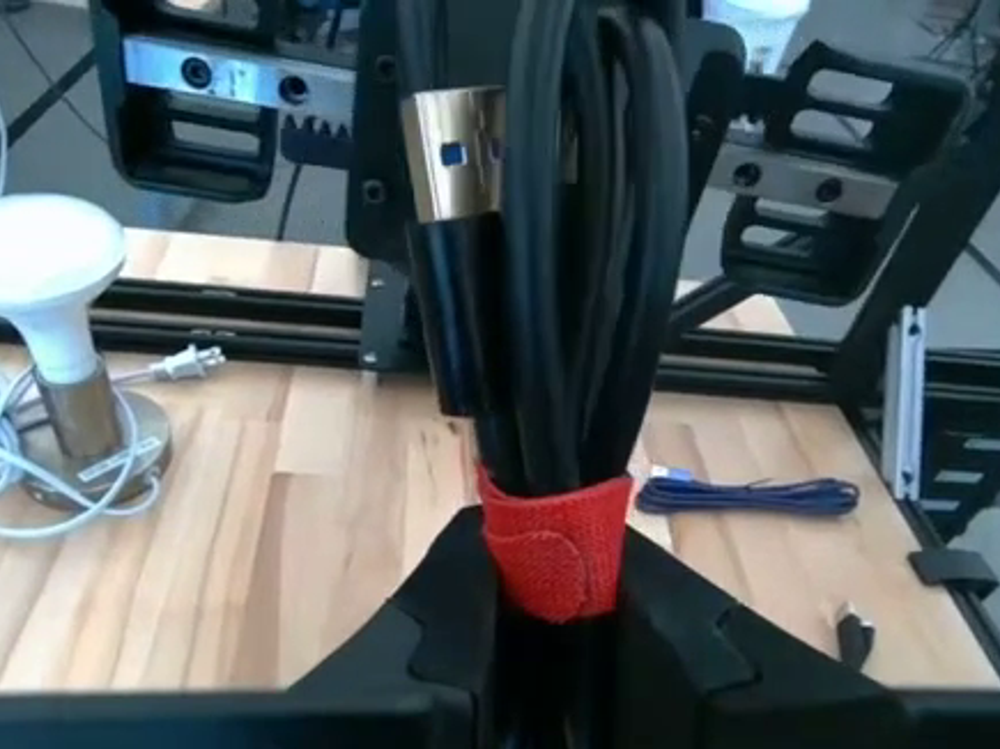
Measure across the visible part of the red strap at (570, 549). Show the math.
Real span ~ 1.5 cm
Opposite edges: (487, 543), (622, 553)
Span in the image = sqrt((622 - 487)**2 + (553 - 543)**2) = 135 px
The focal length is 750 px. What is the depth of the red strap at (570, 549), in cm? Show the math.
Distance = focal length * real span / span in the image = 750 * 1.5 / 135 = 8.3 cm
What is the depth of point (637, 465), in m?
0.568
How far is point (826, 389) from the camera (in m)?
0.652
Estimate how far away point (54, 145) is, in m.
2.466
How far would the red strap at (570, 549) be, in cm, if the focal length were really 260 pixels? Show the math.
Distance = focal length * real span / span in the image = 260 * 1.5 / 135 = 2.9 cm
